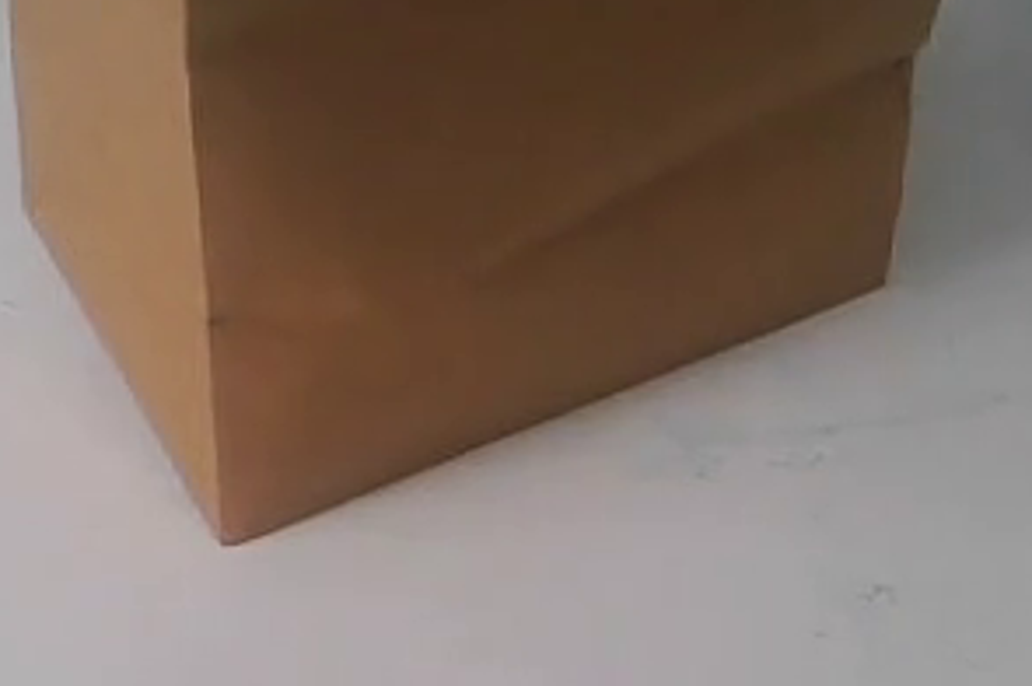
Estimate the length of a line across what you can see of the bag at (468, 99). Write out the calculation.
Physical size ≈ 24.3 cm
Opposite edges: (19, 99), (907, 99)
Apparent size = 907 - 19 = 888 px
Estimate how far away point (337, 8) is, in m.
0.344
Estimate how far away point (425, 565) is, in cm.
41.0
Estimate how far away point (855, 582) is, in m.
0.390
